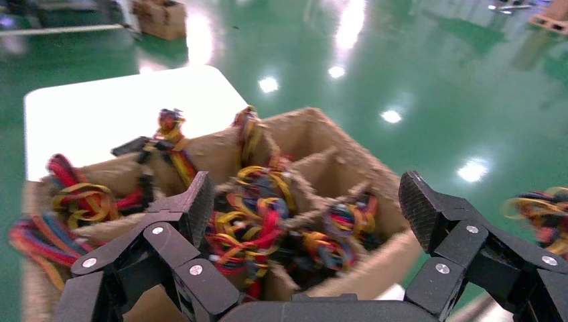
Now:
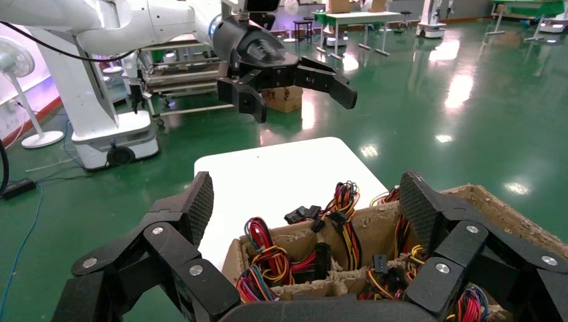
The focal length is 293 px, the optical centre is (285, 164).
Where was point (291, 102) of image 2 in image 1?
[174, 28]
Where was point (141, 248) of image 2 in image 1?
on the gripper
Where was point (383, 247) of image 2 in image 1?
[228, 175]
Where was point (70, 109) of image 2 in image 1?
out of view
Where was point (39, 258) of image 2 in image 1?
out of view
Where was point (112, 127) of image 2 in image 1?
out of view
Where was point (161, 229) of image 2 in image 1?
on the gripper
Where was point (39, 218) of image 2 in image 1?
out of view
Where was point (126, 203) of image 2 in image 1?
out of view
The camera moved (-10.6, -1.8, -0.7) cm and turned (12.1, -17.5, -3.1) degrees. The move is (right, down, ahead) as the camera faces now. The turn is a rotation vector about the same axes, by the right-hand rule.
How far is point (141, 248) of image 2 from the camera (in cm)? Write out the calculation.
Same point in image 1: it moves with the camera, so can't triangulate
Estimated depth ≈ 9.9 cm
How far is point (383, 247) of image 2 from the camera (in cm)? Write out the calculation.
Same point in image 1: (228, 175)
Lens distortion: small
Without the rotation = (228, 175) rotated by (-12.1, 17.5, 3.1) degrees = (316, 238)
Shift in x = 316 - 383 = -67 px
Pixels from centre = 316 - 285 = 31 px
Depth = (focal length · move right - pixels from centre · move ahead) / shift = (293 · (-10.6) - 31 · (-0.7)) / (-67) = (-3105.8 - (-21.7)) / (-67) = -3084.1 / (-67) = 46.0 cm
